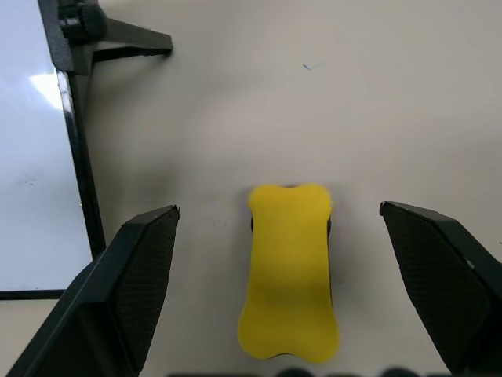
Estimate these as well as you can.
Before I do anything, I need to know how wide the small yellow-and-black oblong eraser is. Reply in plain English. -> 3.1 centimetres wide.
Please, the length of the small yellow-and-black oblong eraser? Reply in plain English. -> Around 6.3 centimetres long.
